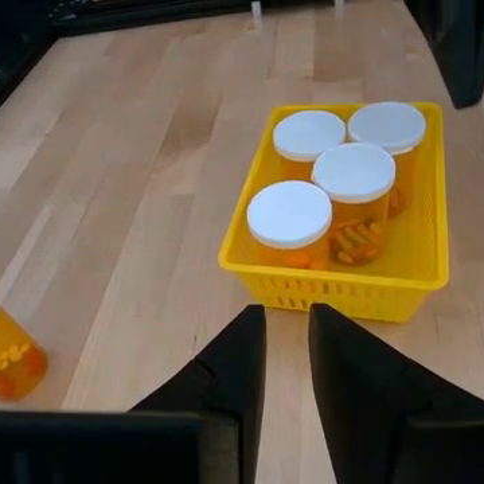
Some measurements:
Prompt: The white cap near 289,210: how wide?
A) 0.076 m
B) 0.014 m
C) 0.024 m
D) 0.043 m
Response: D) 0.043 m

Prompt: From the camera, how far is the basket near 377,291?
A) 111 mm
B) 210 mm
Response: B) 210 mm

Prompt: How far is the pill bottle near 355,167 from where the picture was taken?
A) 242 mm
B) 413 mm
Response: A) 242 mm

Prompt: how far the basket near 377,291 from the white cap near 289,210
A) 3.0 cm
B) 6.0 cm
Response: B) 6.0 cm

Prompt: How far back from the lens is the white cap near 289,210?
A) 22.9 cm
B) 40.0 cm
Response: A) 22.9 cm

